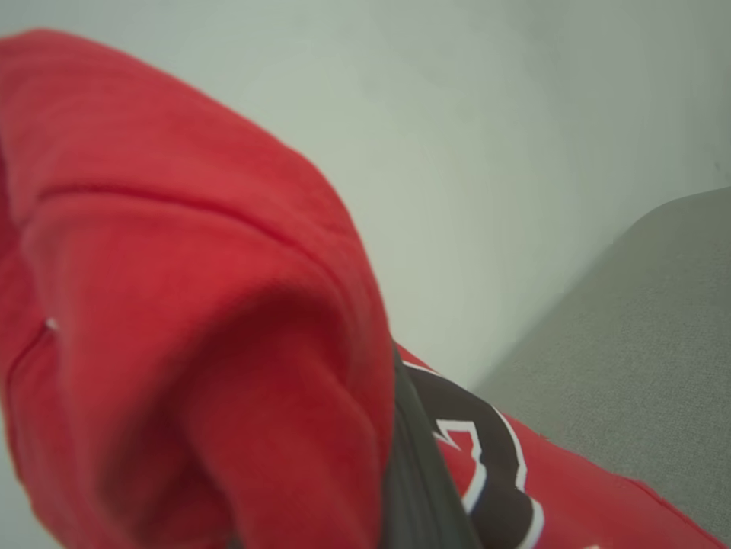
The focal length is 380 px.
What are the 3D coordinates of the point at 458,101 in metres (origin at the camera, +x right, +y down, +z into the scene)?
(0.122, -0.229, 0.512)

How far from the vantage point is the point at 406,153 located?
0.474m

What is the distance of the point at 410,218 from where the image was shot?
1.560 ft

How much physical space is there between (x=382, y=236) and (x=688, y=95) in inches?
33.45

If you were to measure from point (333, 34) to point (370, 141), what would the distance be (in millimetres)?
119

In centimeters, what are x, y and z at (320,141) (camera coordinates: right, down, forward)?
(-5.0, -14.5, 42.3)

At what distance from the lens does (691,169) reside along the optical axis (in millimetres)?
823

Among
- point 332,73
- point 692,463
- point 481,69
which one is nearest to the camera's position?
point 692,463

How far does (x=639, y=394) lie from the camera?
33.4cm

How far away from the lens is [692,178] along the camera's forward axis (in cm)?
82.8

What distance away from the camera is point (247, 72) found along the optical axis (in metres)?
0.391

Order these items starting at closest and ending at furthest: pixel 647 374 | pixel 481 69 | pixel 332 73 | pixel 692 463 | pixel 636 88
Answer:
pixel 692 463 → pixel 647 374 → pixel 332 73 → pixel 481 69 → pixel 636 88

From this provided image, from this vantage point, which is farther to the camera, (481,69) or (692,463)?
(481,69)

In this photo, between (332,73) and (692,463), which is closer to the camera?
(692,463)

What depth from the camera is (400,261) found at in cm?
46.8

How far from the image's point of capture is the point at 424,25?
48.9 centimetres

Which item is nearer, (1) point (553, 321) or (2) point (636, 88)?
(1) point (553, 321)

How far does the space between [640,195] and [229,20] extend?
0.719 meters

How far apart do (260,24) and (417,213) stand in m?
0.261

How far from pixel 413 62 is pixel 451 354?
1.229 ft

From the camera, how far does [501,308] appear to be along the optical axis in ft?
1.784

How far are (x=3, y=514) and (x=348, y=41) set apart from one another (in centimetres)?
56.8

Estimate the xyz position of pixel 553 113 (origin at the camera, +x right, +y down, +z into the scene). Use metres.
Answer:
(0.294, -0.250, 0.598)
